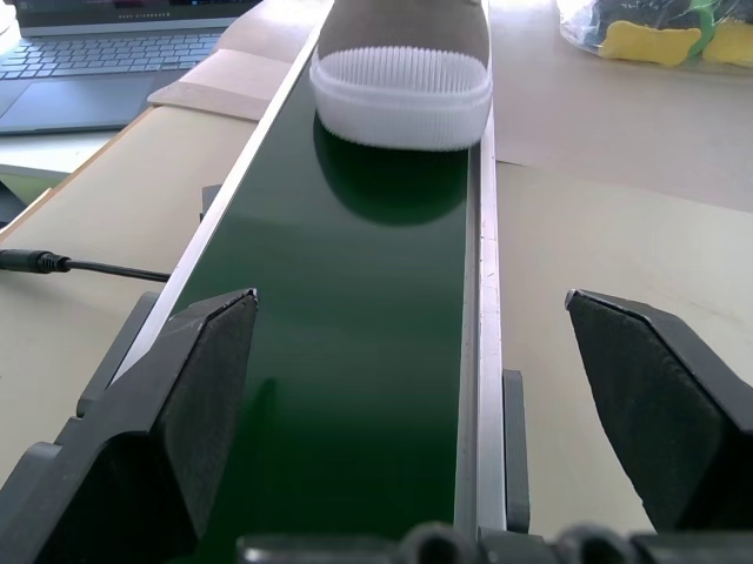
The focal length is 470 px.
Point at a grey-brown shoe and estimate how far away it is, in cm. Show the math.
Position in the image: (401, 76)
Endpoints: (311, 75), (490, 75)
Apparent span = 490 - 311 = 179 px
Physical span ~ 6.3 cm
Distance from the camera = focal length * physical span / apparent span = 470 * 6.3 / 179 = 16.5 cm
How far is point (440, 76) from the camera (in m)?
0.150
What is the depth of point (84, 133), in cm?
43.7
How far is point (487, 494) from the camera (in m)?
0.094
